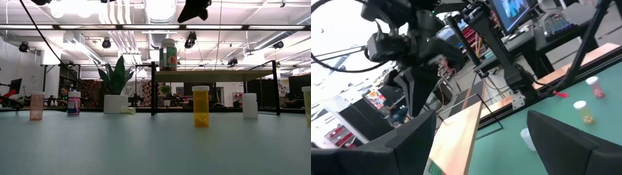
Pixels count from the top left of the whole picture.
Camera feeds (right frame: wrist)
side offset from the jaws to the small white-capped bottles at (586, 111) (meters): 0.28 to the right
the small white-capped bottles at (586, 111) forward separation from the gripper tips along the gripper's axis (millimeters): 247
